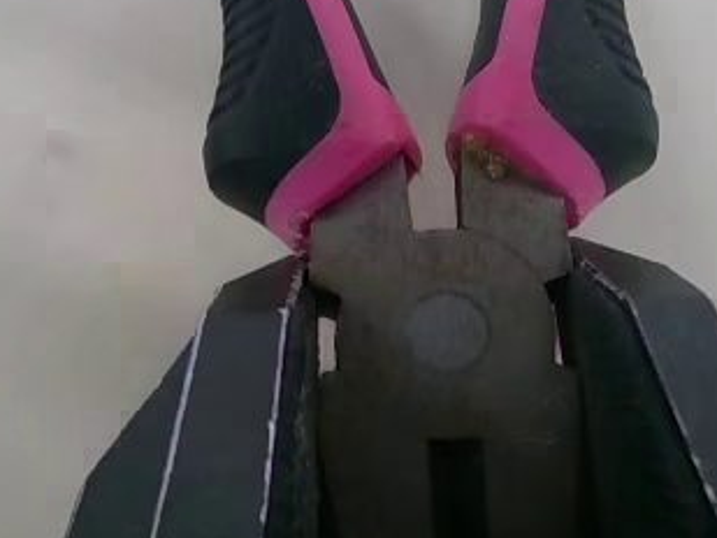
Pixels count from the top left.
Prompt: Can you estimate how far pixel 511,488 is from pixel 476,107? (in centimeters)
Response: 3.5 cm.

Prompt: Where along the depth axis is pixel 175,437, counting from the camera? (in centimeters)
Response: 6.5 cm.

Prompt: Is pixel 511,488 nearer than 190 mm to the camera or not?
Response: Yep.

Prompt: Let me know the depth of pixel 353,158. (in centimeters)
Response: 8.5 cm.

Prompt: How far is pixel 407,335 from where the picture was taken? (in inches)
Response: 3.2 in.

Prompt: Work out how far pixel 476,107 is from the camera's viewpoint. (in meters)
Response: 0.087 m.

